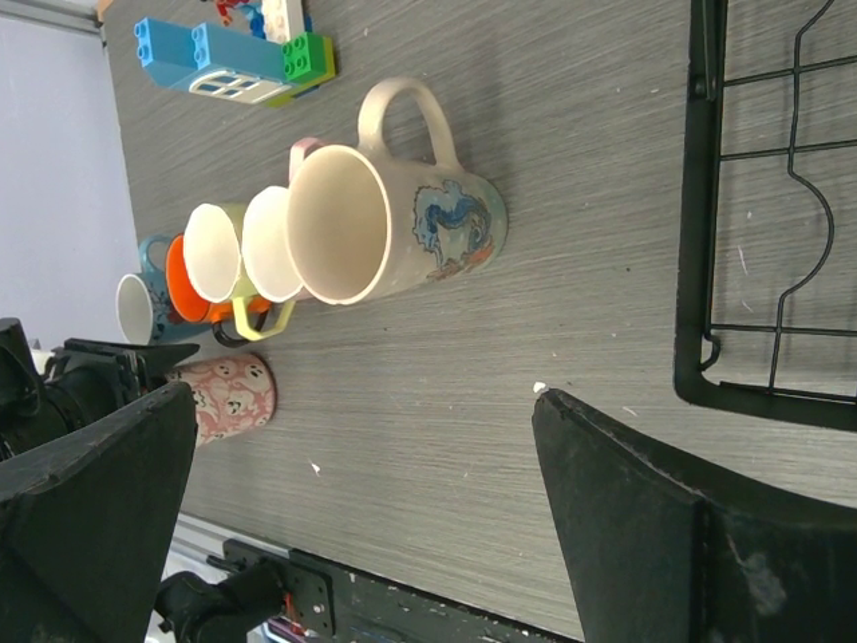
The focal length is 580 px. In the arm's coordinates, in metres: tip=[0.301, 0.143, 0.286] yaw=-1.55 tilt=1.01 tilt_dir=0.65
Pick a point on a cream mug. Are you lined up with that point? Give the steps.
Cream mug: pixel (395, 220)
Where the gripper would land if lowered straight down: (678, 318)
Offset right in the picture ≈ -0.109 m
Offset up in the picture ≈ 0.056 m
Picture right, in the arm's axes = (cos(yaw), sin(yaw)) = (cos(-1.55), sin(-1.55)) = (0.021, -1.000)
Picture up, in the arm's axes = (-sin(yaw), cos(yaw)) = (1.000, 0.021)
Move = offset right × picture right + offset up × picture up = -0.109 × (0.021, -1.000) + 0.056 × (1.000, 0.021) = (0.054, 0.110) m
Target = tip + move = (0.301, 0.143) + (0.054, 0.110) = (0.355, 0.253) m
Distance to move = √(0.054² + 0.110²) = 0.123 m
Lined up (within 0.02 m)? 0.123 ≥ 0.02, so no
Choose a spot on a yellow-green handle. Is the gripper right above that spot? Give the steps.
Yellow-green handle: pixel (249, 334)
Where the gripper would land if lowered straight down: (678, 318)
Offset right in the picture ≈ -0.305 m
Offset up in the picture ≈ -0.028 m
Picture right, in the arm's axes = (cos(yaw), sin(yaw)) = (cos(-1.55), sin(-1.55)) = (0.021, -1.000)
Picture up, in the arm's axes = (-sin(yaw), cos(yaw)) = (1.000, 0.021)
Move = offset right × picture right + offset up × picture up = -0.305 × (0.021, -1.000) + (-0.028) × (1.000, 0.021) = (-0.034, 0.304) m
Target = tip + move = (0.301, 0.143) + (-0.034, 0.304) = (0.267, 0.447) m
Distance to move = √((-0.034)² + 0.304²) = 0.306 m
Lined up (within 0.02 m)? 0.306 ≥ 0.02, so no
